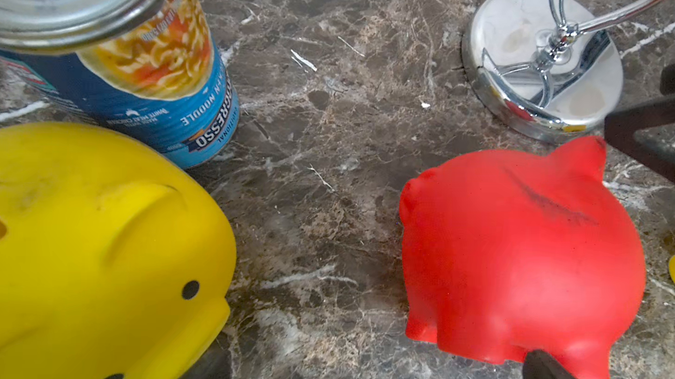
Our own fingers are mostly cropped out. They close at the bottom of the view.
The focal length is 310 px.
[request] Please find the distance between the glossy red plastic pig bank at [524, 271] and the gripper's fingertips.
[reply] 6.5 cm.
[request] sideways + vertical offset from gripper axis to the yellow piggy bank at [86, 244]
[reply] 9.0 cm left / 3.0 cm up.
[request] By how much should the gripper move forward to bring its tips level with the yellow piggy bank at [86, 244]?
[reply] 1.8 cm.
